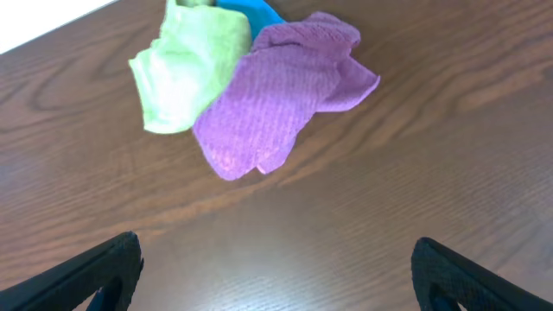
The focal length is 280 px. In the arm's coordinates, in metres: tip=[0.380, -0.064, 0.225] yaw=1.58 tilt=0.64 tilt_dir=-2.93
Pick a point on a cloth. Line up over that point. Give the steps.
Cloth: at (300, 78)
Going straight down, the gripper lands at: (305, 223)
Offset right in the image ≈ 0.002 m
Offset up in the image ≈ 0.139 m
Image right, in the arm's axes = (cos(yaw), sin(yaw)) = (cos(1.58), sin(1.58)) = (-0.009, 1.000)
Image up, in the arm's axes = (-sin(yaw), cos(yaw)) = (-1.000, -0.009)
Move = offset right * image right + offset up * image up = 0.002 * (-0.009, 1.000) + 0.139 * (-1.000, -0.009) = (-0.139, 0.001) m
New position = tip + move = (0.380, -0.064) + (-0.139, 0.001) = (0.241, -0.063) m
Distance to move = sqrt((-0.139)^2 + 0.001^2) = 0.139 m
Already lined up (within 0.02 m)? 0.139 >= 0.02, so no
